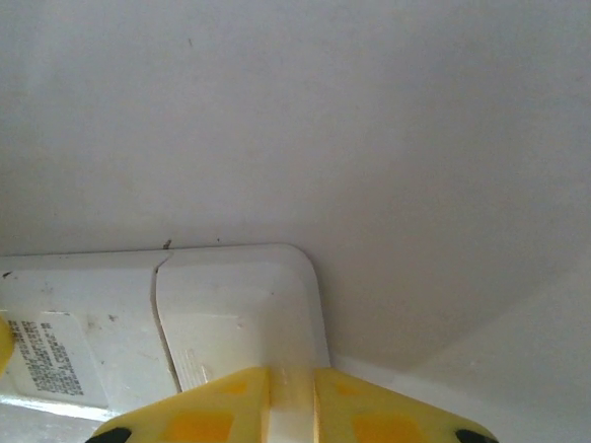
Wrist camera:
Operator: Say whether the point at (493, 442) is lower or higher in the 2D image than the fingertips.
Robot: In the 2D image, the point at (493, 442) appears lower than the fingertips.
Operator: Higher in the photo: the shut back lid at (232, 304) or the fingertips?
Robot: The shut back lid at (232, 304) is higher in the photo.
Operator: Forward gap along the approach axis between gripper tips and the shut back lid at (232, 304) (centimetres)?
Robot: Looks like 0.6 centimetres.
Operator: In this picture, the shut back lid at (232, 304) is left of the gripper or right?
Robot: Left for the shut back lid at (232, 304).
